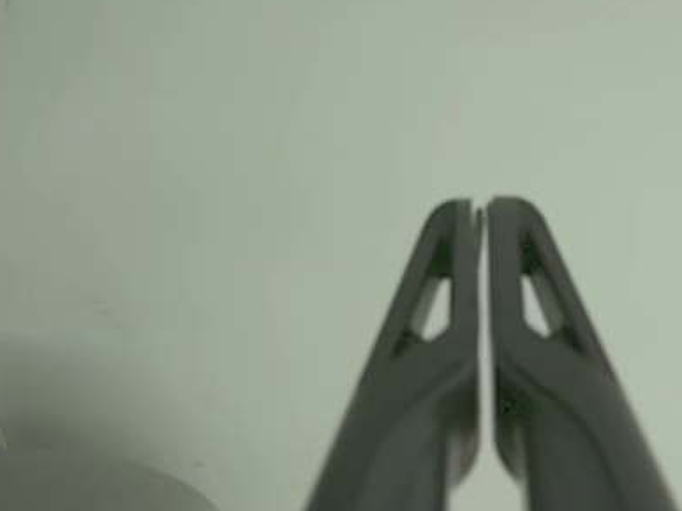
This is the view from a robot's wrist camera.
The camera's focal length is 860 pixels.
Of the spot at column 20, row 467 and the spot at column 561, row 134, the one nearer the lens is the spot at column 561, row 134.
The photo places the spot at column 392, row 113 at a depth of 64 cm.
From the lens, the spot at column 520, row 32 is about 59 cm away.
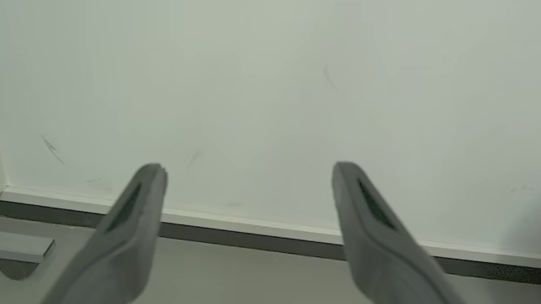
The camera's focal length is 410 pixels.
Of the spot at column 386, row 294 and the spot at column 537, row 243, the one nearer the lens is the spot at column 386, row 294.
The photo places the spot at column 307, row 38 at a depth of 62 cm.
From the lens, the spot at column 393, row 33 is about 61 cm away.
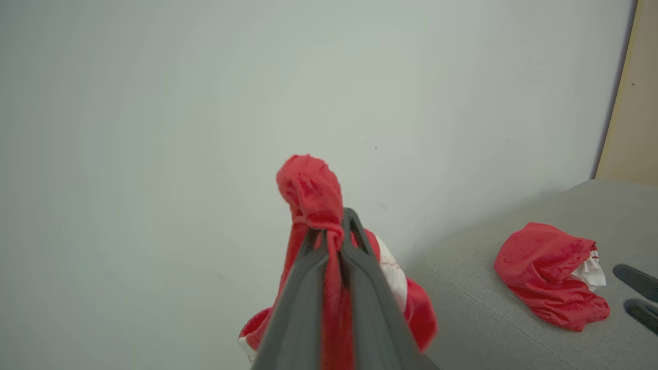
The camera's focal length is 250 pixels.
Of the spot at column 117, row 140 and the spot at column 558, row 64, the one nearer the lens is the spot at column 117, row 140.
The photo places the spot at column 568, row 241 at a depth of 42 cm.
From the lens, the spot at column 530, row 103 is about 86 cm away.
